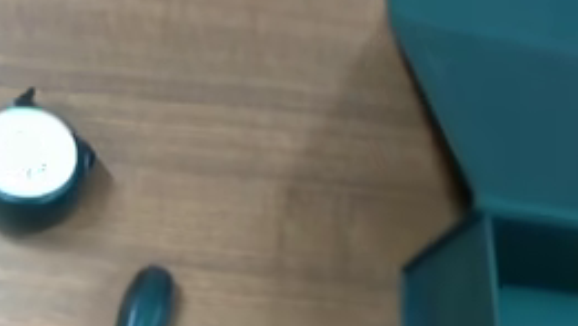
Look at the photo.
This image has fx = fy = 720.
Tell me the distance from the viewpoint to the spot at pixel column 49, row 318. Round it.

32 cm

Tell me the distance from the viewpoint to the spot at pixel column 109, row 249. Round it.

34 cm

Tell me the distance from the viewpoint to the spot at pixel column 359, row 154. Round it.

41 cm

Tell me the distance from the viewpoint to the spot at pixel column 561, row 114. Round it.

41 cm

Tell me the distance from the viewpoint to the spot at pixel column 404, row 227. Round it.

40 cm

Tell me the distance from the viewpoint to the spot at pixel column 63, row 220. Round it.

34 cm

